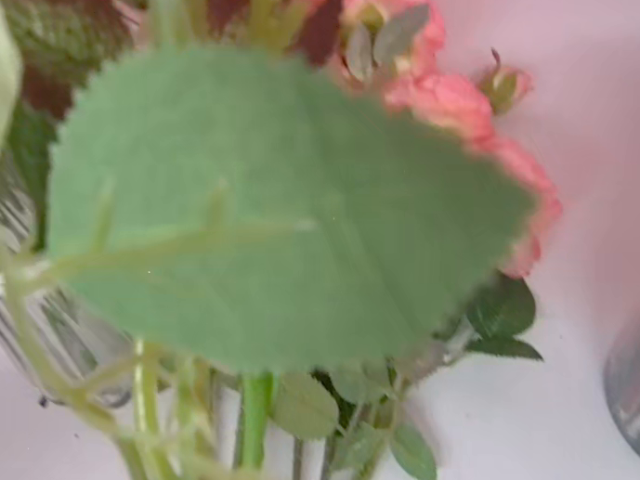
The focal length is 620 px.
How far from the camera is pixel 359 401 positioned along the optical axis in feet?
1.061

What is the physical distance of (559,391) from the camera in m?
0.358

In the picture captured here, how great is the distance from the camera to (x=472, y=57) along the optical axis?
0.468 m

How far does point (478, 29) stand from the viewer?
479 mm

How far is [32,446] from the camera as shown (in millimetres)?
357

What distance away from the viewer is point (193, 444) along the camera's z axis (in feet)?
0.304

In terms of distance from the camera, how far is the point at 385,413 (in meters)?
0.330
